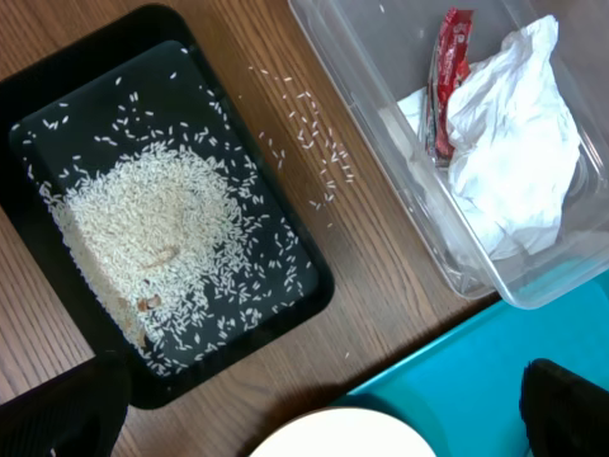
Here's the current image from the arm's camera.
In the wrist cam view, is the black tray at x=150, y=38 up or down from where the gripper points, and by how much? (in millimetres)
up 65
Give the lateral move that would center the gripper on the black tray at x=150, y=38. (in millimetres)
left 145
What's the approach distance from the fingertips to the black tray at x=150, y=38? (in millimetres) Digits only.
297
